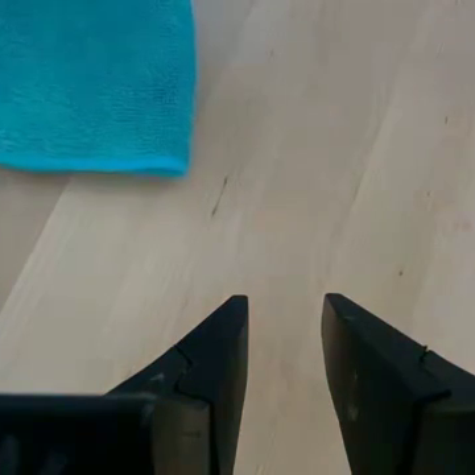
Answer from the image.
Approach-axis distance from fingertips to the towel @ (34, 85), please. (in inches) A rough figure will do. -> 5 in.
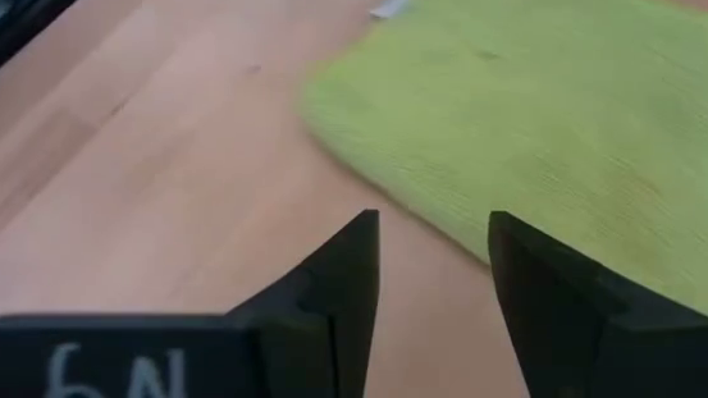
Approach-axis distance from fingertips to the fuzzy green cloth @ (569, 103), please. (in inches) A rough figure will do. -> 3 in.
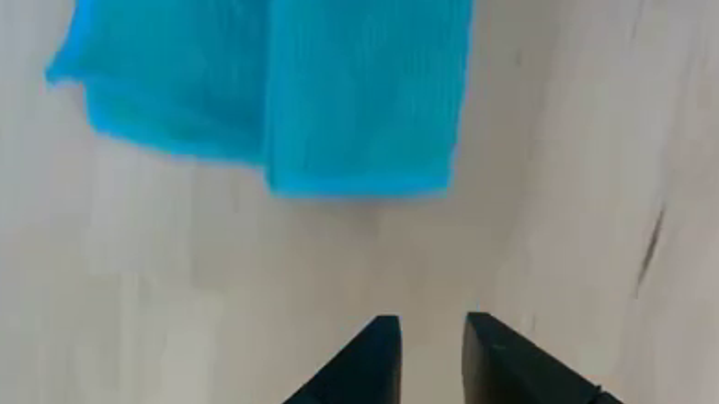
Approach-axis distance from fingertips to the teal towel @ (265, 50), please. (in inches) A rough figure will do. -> 4 in.
